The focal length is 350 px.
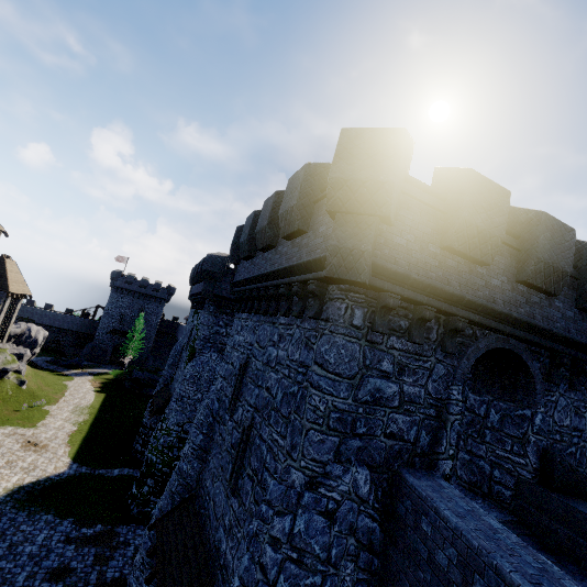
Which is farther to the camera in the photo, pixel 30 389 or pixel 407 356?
pixel 30 389

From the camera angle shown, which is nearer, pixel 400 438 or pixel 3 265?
pixel 400 438

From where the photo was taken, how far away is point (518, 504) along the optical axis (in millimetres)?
8983

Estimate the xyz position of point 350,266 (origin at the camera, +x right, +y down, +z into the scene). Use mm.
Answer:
(1136, -554, 6895)

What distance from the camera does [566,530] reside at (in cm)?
763

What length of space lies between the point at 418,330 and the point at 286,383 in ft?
11.1

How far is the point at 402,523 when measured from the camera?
6781 mm

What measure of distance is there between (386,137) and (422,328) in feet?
13.6

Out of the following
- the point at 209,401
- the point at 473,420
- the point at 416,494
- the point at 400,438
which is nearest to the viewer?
the point at 416,494

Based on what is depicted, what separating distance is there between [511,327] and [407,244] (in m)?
3.81

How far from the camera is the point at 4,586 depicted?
15.9 m

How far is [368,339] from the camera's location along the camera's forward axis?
7397 mm

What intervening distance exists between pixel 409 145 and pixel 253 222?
762 centimetres

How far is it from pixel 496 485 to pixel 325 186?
9.40m

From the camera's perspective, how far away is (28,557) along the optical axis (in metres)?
17.6

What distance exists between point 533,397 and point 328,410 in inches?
245

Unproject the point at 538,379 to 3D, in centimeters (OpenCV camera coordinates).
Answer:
(661, 231, 920)

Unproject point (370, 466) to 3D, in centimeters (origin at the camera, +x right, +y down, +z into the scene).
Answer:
(161, 354, 732)

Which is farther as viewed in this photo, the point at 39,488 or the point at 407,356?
the point at 39,488

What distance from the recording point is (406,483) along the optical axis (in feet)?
23.0

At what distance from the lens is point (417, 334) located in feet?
25.2

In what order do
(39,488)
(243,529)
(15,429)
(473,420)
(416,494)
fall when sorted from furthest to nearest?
(15,429) → (39,488) → (473,420) → (243,529) → (416,494)

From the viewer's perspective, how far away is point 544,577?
13.9 ft
